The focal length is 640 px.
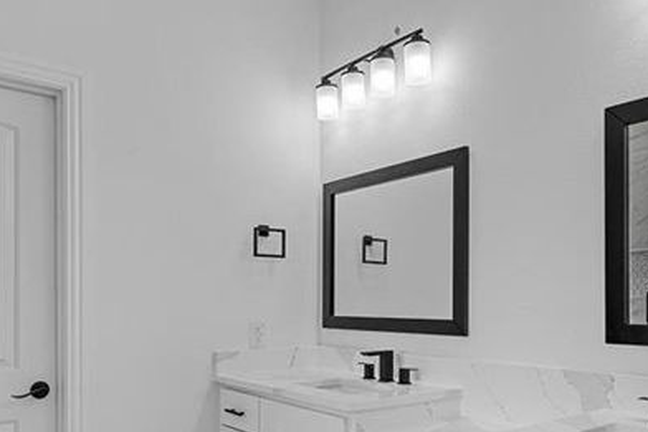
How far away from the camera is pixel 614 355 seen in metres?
1.84

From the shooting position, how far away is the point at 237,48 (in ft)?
9.70

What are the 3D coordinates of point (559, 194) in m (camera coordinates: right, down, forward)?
(0.76, -0.06, 2.07)

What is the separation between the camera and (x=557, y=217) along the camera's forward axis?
81.1 inches

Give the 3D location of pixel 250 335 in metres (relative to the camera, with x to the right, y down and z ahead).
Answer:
(-0.32, 0.54, 2.81)

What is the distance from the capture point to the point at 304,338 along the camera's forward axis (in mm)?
2959

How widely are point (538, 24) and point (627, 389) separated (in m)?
1.22

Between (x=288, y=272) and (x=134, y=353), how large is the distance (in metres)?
0.80

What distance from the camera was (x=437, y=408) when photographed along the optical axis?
85.9 inches

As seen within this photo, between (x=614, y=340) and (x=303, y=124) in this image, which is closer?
(x=614, y=340)

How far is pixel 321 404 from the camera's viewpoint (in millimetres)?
2056

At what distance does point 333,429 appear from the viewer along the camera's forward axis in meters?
2.00

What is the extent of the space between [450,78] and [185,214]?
1.19 metres

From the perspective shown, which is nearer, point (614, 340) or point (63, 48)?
point (614, 340)

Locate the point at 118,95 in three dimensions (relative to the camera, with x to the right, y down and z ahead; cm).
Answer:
(-79, -44, 261)

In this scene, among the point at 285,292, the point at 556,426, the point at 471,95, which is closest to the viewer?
the point at 556,426

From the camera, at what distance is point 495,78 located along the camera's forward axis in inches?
91.6

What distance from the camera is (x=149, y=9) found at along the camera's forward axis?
2.74 meters

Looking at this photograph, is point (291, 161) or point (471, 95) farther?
point (291, 161)

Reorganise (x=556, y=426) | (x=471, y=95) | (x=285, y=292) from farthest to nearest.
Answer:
1. (x=285, y=292)
2. (x=471, y=95)
3. (x=556, y=426)

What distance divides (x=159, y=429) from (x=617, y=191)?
1.90 m

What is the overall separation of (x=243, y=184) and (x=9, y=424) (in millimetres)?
1338

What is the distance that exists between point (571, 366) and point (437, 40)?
1.35 m
